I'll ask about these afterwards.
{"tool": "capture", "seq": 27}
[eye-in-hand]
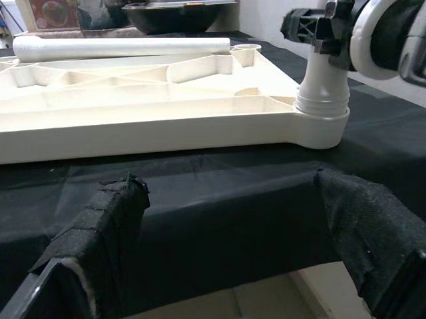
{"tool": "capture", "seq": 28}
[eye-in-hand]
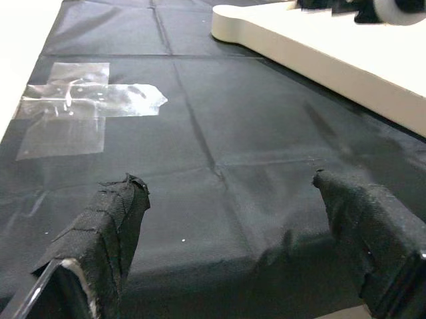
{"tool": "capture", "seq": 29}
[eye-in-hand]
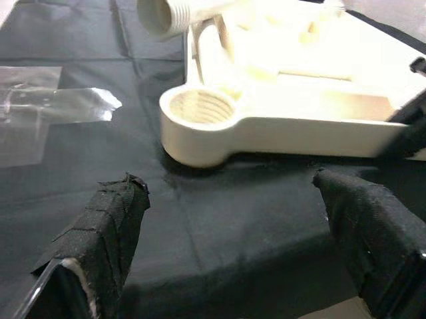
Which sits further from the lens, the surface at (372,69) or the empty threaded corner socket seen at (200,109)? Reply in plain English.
Probably the surface at (372,69).

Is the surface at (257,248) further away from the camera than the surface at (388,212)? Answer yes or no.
Yes.

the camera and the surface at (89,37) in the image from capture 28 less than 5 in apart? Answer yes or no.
No.

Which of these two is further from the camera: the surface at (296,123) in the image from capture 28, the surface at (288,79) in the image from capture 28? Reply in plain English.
The surface at (288,79) in the image from capture 28 is the more distant one.

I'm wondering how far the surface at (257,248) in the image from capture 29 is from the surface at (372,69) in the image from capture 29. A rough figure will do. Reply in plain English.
It's about 12 in.

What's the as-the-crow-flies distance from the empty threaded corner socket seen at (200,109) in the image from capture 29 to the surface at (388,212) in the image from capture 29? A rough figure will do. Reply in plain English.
I'd say 6 in.

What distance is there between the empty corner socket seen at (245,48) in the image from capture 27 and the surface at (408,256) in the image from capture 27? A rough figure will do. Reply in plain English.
I'd say 19 in.

